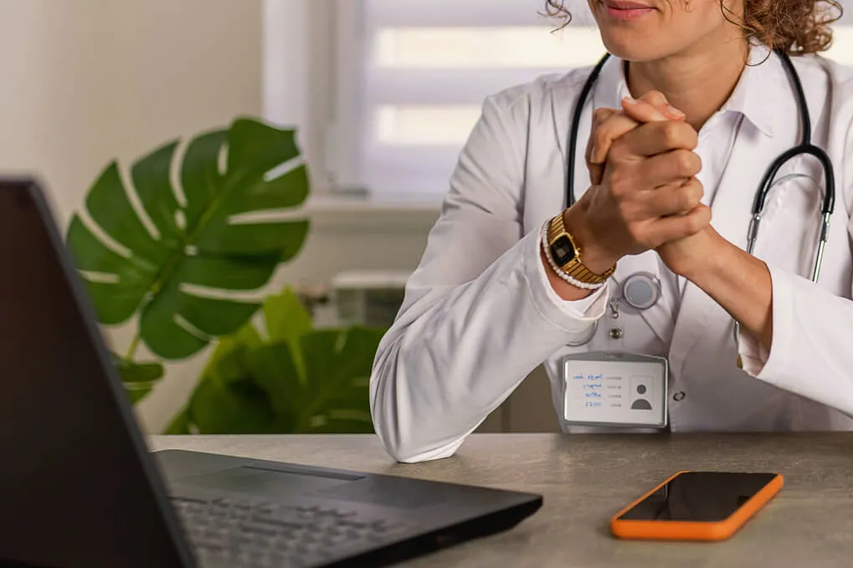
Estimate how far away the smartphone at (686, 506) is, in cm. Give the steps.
Edge pixels: (610, 531), (782, 476)
Real span across the view: about 12.9 cm
Span in pixels = sqrt((782 - 610)^2 + (531 - 476)^2) = 181 px
Focal length: about 1120 px
Depth = focal length * real span / span in pixels = 1120 * 12.9 / 181 = 79.8 cm
